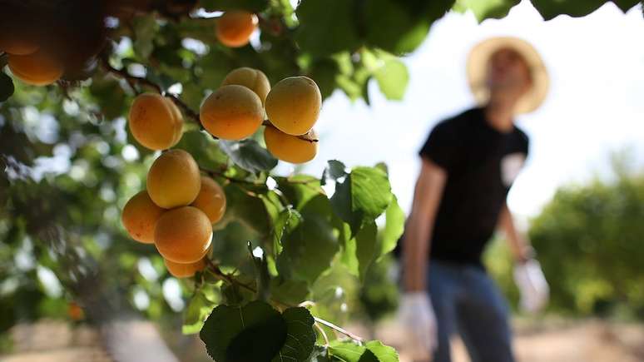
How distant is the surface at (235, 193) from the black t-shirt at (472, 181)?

1.47 m

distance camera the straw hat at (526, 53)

3.64 m

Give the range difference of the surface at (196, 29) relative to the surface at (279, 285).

0.42 m

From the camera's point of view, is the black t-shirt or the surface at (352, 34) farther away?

the black t-shirt

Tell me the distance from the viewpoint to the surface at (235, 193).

1.97 m

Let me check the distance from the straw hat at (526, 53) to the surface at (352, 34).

2.25 m

